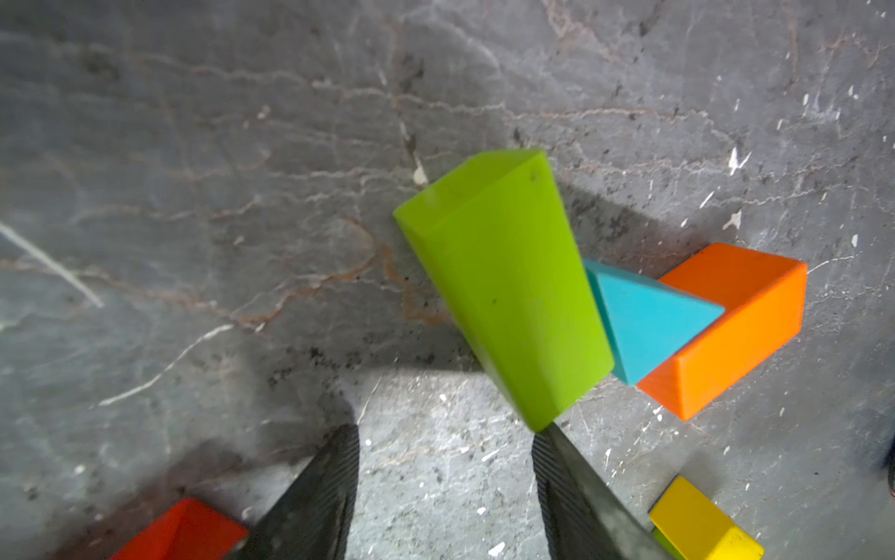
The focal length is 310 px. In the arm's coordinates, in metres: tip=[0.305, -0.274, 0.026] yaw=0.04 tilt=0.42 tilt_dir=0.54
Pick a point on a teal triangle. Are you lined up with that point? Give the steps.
Teal triangle: at (654, 318)
Going straight down, the gripper lands at: (433, 418)
Error right in the image: about 0.054 m
Error up in the image: about 0.039 m
Image right, in the arm's axes = (cos(yaw), sin(yaw)) = (cos(0.04), sin(0.04)) = (0.999, 0.040)
Image up, in the arm's axes = (-sin(yaw), cos(yaw)) = (-0.040, 0.999)
Move = error right * image right + error up * image up = 0.054 * (0.999, 0.040) + 0.039 * (-0.040, 0.999) = (0.052, 0.041) m
Goal = tip + move = (0.305, -0.274) + (0.052, 0.041) = (0.357, -0.233) m
Length of the move = sqrt(0.052^2 + 0.041^2) = 0.066 m
Lined up (within 0.02 m)? 0.066 >= 0.02, so no
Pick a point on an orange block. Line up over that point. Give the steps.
Orange block: at (753, 283)
Going straight down, the gripper lands at: (433, 418)
Error right in the image: about 0.105 m
Error up in the image: about 0.041 m
Image right, in the arm's axes = (cos(yaw), sin(yaw)) = (cos(0.04), sin(0.04)) = (0.999, 0.040)
Image up, in the arm's axes = (-sin(yaw), cos(yaw)) = (-0.040, 0.999)
Move = error right * image right + error up * image up = 0.105 * (0.999, 0.040) + 0.041 * (-0.040, 0.999) = (0.103, 0.045) m
Goal = tip + move = (0.305, -0.274) + (0.103, 0.045) = (0.408, -0.229) m
Length of the move = sqrt(0.103^2 + 0.045^2) = 0.112 m
Lined up already (within 0.02 m)? 0.112 >= 0.02, so no
